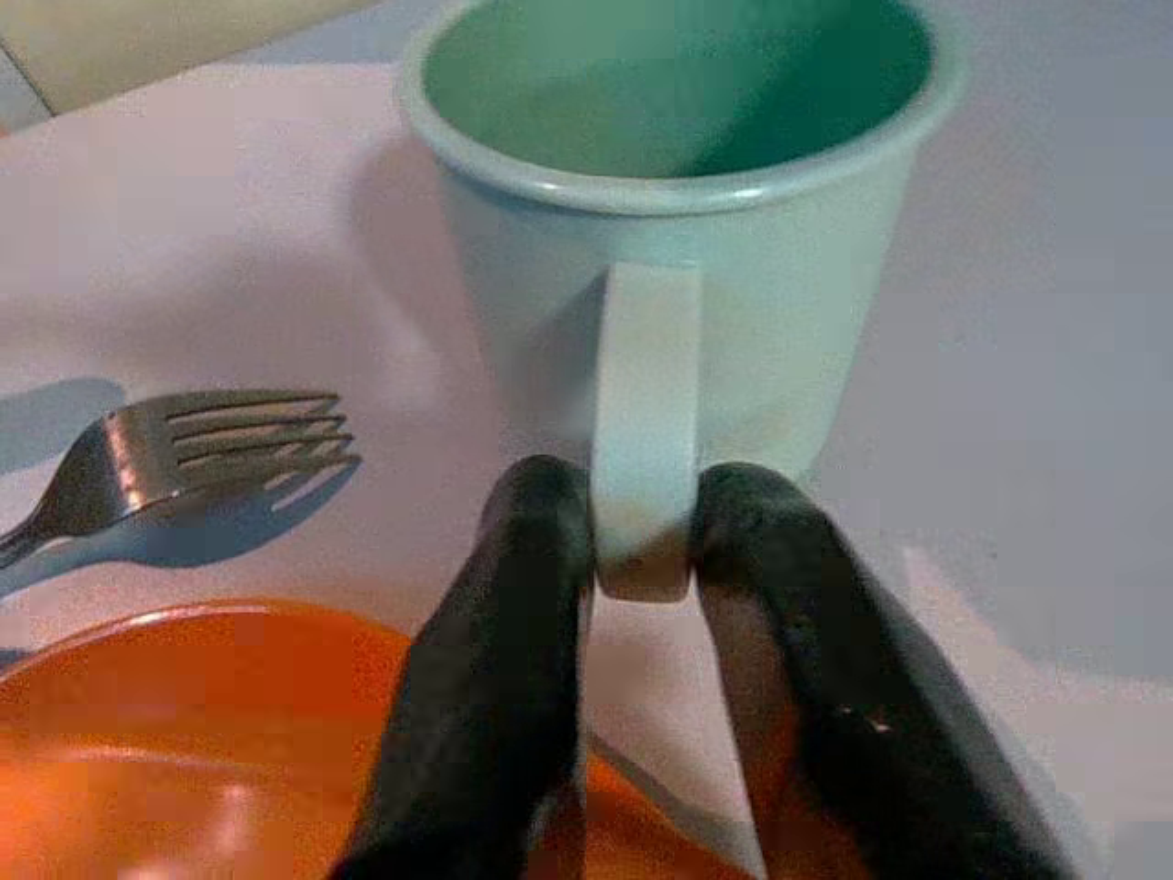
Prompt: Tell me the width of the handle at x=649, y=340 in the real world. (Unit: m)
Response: It measures about 0.011m.

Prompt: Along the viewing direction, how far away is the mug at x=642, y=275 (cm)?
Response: 9.8cm or so.

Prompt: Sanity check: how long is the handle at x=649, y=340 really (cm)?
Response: Approximately 4.3cm.

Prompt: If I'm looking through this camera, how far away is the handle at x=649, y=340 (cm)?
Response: I'd say 9.1cm.

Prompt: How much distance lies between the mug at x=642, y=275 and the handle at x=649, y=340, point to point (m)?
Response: The distance is about 0.012m.

